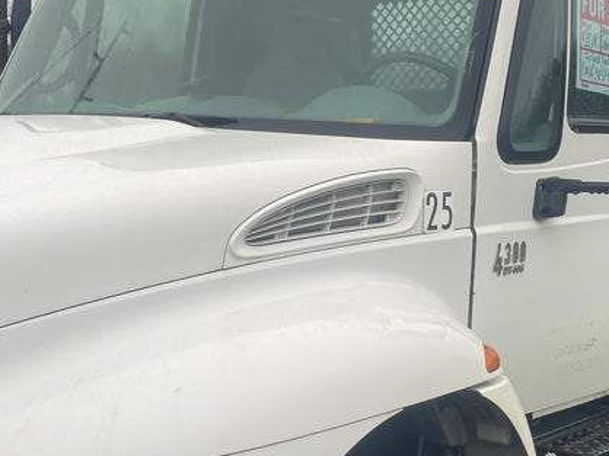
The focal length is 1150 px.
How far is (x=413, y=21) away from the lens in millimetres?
3230

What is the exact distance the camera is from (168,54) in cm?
345

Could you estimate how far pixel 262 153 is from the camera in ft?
9.50

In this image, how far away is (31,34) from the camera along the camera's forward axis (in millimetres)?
3900

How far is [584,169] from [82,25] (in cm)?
166

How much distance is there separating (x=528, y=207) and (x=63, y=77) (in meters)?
1.51

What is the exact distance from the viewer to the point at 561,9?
3.46 metres

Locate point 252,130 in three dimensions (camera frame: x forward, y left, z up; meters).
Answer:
(3.16, 0.14, 0.26)

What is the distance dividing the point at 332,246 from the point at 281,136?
43 centimetres

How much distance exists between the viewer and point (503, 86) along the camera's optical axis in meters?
3.22

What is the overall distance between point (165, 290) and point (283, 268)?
0.33 metres

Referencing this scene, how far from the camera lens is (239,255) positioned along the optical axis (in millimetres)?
2616

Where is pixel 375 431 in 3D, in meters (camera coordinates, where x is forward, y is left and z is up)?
(2.82, -0.18, -0.51)

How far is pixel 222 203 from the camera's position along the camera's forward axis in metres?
2.62

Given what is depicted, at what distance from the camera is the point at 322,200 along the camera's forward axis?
9.21 ft

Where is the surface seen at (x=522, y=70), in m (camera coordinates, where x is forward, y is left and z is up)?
(3.30, -0.62, 0.45)

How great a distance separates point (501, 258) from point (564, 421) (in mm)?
940

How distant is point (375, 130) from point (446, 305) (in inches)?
19.9
